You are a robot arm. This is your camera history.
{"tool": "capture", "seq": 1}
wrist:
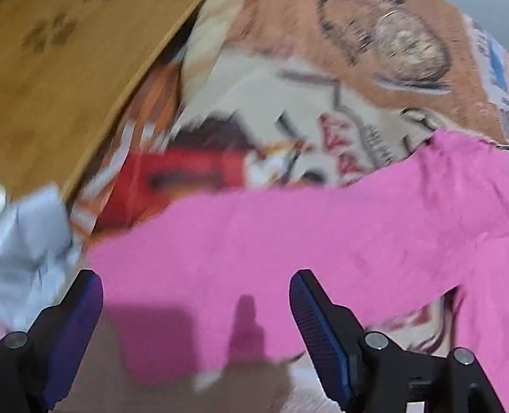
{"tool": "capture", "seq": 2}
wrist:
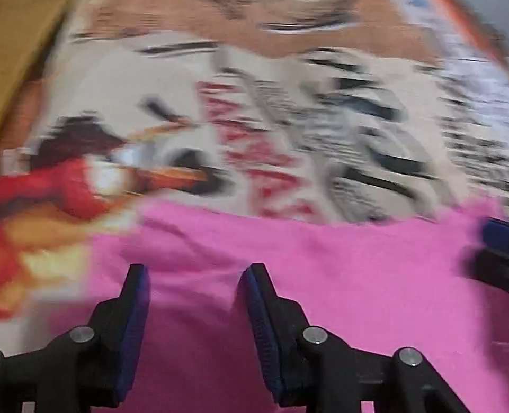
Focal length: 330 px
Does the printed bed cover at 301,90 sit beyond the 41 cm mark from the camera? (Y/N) N
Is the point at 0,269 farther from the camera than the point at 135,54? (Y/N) N
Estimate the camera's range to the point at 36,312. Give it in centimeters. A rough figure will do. ~12 cm
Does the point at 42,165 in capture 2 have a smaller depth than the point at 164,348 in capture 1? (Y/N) N
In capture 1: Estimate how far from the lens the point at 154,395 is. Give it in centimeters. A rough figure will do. ~14 cm
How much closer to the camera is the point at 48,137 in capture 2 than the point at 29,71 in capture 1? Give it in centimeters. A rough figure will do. 8 cm
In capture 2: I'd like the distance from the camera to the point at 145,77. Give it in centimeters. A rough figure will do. ~25 cm
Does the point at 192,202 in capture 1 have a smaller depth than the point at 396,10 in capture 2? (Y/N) Y
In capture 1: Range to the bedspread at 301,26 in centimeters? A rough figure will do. ~36 cm
